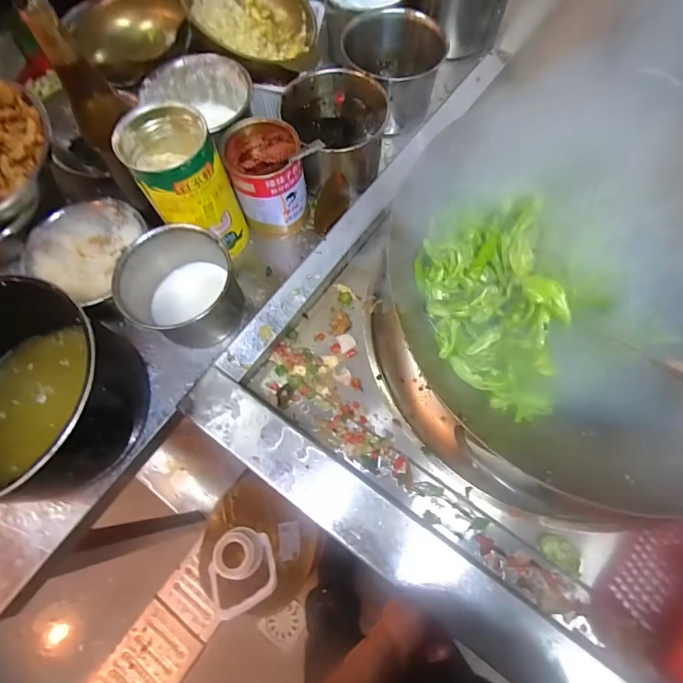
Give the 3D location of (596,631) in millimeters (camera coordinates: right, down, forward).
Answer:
(292, 333, 442)

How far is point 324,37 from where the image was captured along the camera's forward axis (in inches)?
26.46

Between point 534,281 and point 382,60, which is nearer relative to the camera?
point 534,281

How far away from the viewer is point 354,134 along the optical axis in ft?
1.829

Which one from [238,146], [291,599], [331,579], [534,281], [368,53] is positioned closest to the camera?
[534,281]

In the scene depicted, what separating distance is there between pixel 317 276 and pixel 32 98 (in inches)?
17.17

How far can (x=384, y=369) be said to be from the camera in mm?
540

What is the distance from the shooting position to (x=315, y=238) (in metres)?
0.584

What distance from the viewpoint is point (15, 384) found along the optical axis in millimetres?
502

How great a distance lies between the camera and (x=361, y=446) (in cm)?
51.3

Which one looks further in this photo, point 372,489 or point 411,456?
point 411,456

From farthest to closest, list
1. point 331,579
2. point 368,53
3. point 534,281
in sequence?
1. point 331,579
2. point 368,53
3. point 534,281

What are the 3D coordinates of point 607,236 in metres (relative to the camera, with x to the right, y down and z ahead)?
(0.363, -0.144, 0.528)

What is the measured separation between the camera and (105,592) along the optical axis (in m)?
1.265

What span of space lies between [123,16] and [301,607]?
137.7cm

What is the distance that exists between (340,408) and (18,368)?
42.9 centimetres

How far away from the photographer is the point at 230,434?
0.478 metres

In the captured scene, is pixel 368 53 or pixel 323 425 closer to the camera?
pixel 323 425

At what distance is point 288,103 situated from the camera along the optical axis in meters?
0.538

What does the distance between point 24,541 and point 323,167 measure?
1.962ft

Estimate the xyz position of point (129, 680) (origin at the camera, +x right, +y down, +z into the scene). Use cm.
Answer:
(-57.2, 91.5, 104.1)

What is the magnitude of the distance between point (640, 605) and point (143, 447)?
632 millimetres

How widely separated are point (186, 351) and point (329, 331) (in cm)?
20.3
